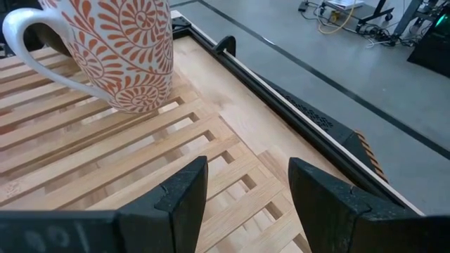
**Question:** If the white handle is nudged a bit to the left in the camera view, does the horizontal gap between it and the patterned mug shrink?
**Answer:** no

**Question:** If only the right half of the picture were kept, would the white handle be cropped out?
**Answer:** yes

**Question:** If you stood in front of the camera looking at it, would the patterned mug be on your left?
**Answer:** no

